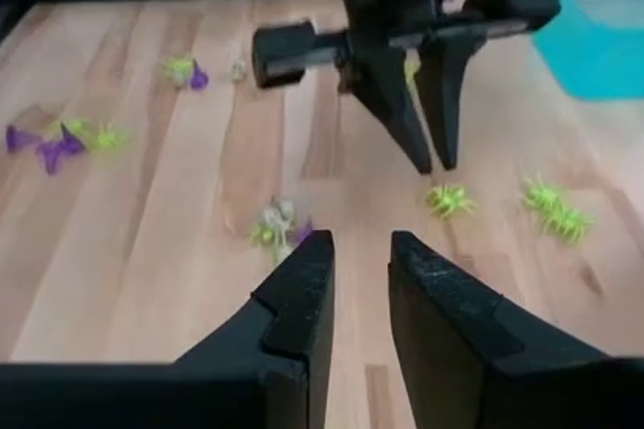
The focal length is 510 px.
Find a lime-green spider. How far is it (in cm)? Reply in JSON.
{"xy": [447, 199], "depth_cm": 32.0}
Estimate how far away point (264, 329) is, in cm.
6.5
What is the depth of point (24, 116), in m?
0.393
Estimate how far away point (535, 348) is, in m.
0.061
